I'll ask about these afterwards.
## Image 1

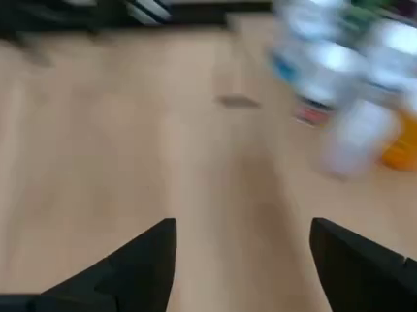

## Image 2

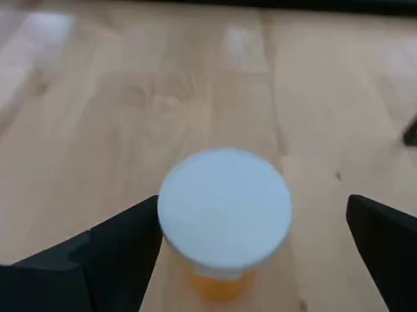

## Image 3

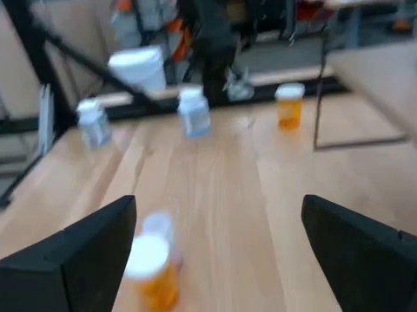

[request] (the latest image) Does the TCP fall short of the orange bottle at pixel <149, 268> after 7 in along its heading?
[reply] no
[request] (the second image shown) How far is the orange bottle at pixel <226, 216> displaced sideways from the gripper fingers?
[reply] Compared with the fingertips, the orange bottle at pixel <226, 216> sits off to the side by 0.4 in left.
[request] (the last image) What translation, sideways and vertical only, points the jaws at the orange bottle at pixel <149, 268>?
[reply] The alignment correction needed for the orange bottle at pixel <149, 268> in the tool frame is 1.8 in left and 4.4 in down.
